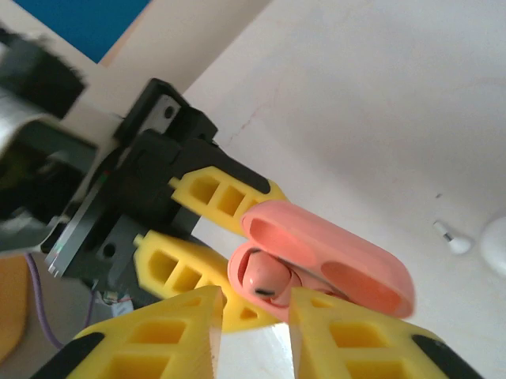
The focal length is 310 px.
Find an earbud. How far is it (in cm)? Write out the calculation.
Pixel: (267, 276)
Edges: (246, 269), (289, 283)
Span in pixels = √((289 − 246)² + (283 − 269)²) = 45 px
Physical span ≈ 1.6 cm
Distance from the camera = focal length × physical span / span in pixels = 310 × 1.6 / 45 = 11.0 cm
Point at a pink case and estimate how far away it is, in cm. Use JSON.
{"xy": [334, 262], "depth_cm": 9.5}
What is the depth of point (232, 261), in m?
0.118
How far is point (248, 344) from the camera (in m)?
0.329
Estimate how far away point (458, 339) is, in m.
0.236
